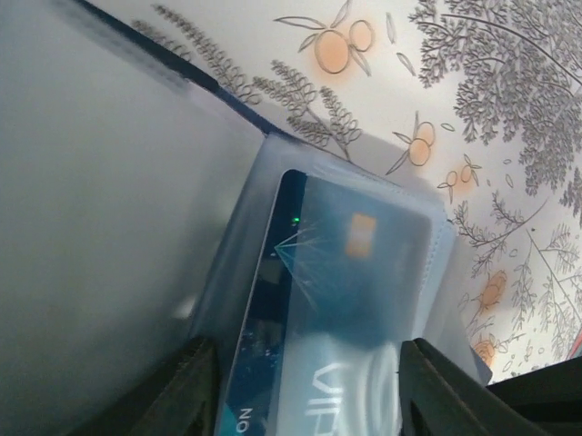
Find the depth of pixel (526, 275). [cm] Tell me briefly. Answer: Somewhere near 19.7 centimeters.
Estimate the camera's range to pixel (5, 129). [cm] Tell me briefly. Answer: 7.1 centimeters, roughly.
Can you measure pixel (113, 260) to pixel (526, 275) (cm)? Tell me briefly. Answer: 19.5 centimeters or so.
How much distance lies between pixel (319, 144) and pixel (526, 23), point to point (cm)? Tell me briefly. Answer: 10.7 centimeters
